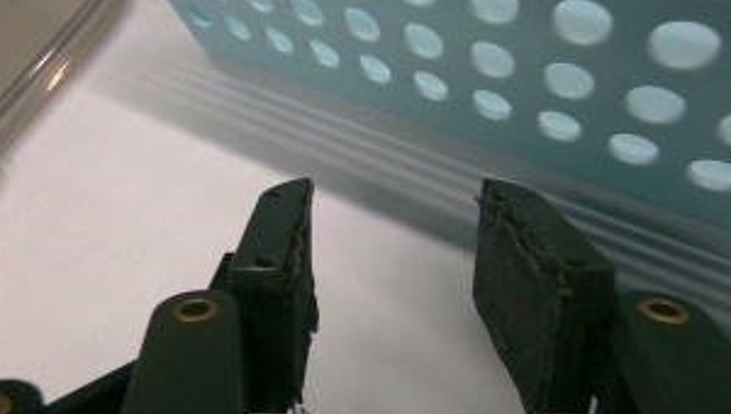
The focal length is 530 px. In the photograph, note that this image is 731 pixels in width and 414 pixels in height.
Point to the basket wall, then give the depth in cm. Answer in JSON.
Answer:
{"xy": [590, 30], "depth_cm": 8.5}

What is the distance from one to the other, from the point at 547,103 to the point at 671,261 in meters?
0.047

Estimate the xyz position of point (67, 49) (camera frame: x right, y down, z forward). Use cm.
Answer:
(-10.7, -5.6, 18.2)

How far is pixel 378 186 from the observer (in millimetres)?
140

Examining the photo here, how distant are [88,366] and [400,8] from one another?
0.371 feet

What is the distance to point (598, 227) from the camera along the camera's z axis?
0.409ft

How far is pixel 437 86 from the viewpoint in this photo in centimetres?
12.1

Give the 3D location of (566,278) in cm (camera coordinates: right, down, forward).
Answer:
(2.6, 0.9, 7.0)

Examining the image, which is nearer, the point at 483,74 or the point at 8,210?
the point at 483,74

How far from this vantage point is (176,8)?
153 millimetres

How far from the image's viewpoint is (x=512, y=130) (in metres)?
0.122

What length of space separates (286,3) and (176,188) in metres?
0.063

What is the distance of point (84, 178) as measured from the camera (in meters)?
0.159

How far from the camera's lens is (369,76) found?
13.2cm

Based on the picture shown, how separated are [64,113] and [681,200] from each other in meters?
0.181

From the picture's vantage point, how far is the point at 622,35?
0.083m

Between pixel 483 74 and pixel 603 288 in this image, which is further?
pixel 483 74

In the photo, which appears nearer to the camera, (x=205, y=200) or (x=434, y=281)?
(x=434, y=281)
